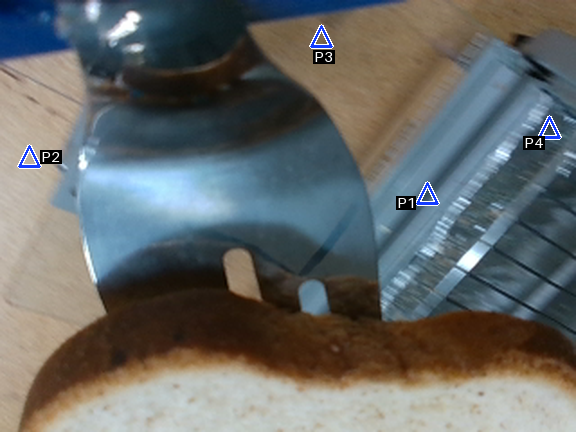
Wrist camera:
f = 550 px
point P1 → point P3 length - 11.6 cm
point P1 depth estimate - 31.9 cm
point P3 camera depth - 33.8 cm
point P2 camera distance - 35.4 cm
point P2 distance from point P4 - 30.9 cm
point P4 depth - 28.8 cm
